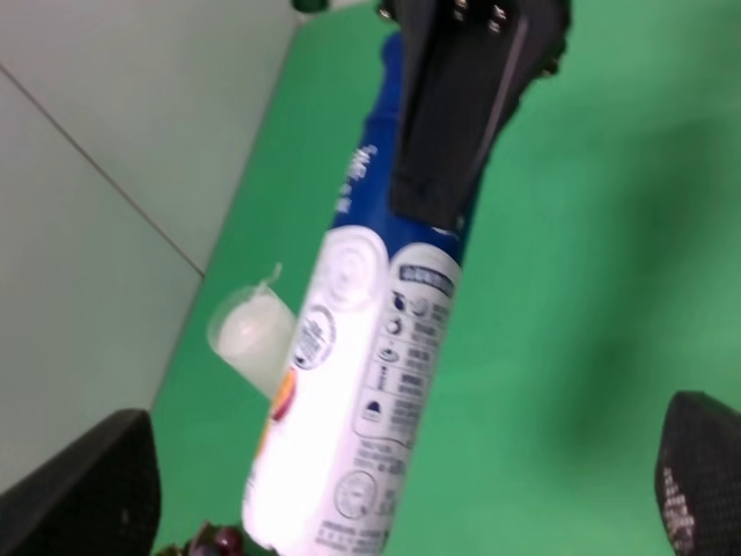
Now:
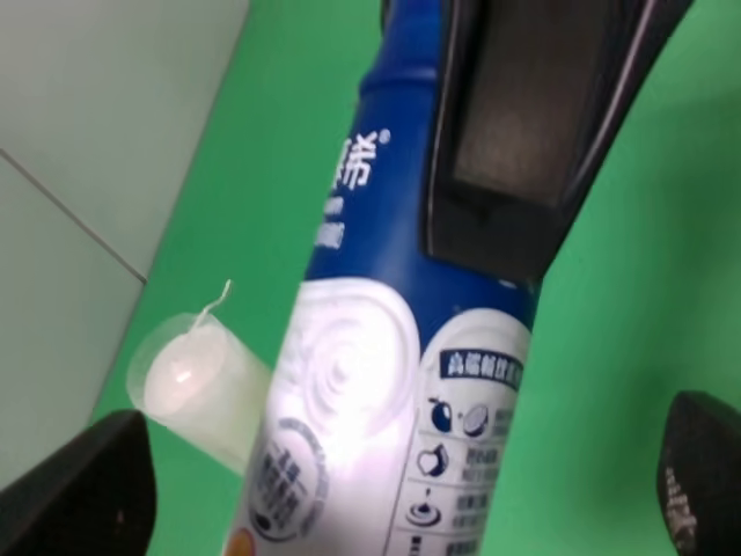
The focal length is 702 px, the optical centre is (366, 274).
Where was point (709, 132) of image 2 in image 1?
[676, 160]
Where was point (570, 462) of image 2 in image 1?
[555, 399]
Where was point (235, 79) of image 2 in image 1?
[301, 109]
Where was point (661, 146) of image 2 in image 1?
[639, 170]
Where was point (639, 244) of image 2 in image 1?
[617, 243]
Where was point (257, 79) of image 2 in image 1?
[320, 109]
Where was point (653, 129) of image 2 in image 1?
[634, 157]
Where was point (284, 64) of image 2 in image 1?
[343, 97]
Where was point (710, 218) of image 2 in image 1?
[671, 224]
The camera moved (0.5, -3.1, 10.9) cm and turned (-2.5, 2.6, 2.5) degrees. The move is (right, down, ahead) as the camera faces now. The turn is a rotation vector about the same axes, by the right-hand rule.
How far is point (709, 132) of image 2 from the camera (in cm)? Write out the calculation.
Same point in image 1: (676, 160)
Lens distortion: small
Without the rotation = (676, 160) rotated by (2.5, -2.6, -2.5) degrees = (635, 118)
Shift in x = 635 - 709 = -74 px
Pixels from centre = 635 - 366 = 269 px
Depth = (focal length × move right - pixels from centre × move ahead) / shift = (702 × 0.5 - 269 × 10.9) / (-74) = (351 - 2932.1) / (-74) = -2581.1 / (-74) = 34.9 cm
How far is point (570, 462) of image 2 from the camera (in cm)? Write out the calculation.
Same point in image 1: (555, 399)
Lens distortion: small
Without the rotation = (555, 399) rotated by (2.5, -2.6, -2.5) degrees = (525, 359)
Shift in y = 359 - 462 = -103 px
Pixels from centre = 359 - 274 = 85 px
Depth = (focal length × move down - pixels from centre × move ahead) / shift = (702 × (-3.1) - 85 × 10.9) / (-103) = (-2176.2 - 926.5) / (-103) = -3102.7 / (-103) = 30.1 cm
